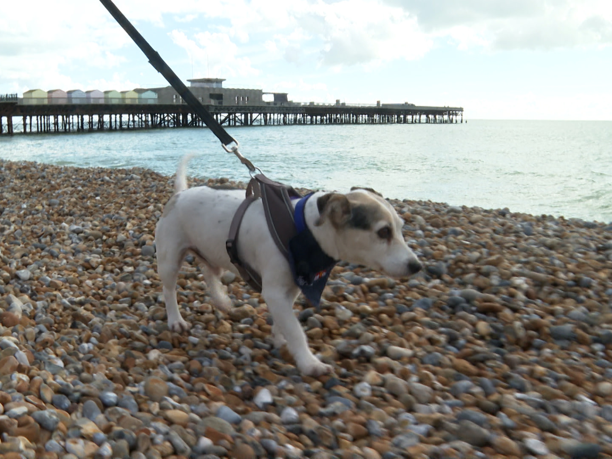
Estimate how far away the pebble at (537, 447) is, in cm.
172.4
